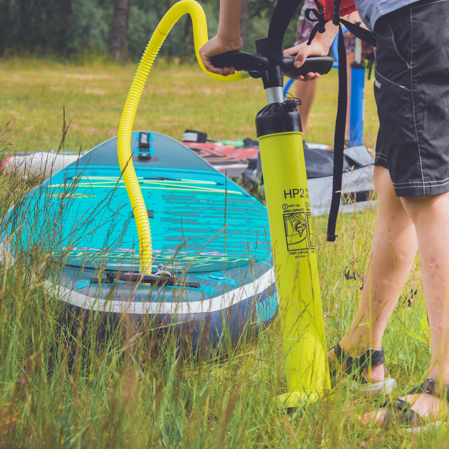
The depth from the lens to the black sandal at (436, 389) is 4.7 ft.
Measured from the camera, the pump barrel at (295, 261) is 4.9 ft away.
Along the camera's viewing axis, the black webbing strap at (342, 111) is 5.4 ft out.
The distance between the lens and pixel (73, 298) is 5.4 ft.
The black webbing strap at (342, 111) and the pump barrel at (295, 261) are 1.1 ft apart.
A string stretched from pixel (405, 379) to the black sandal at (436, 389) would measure 0.8 ft.
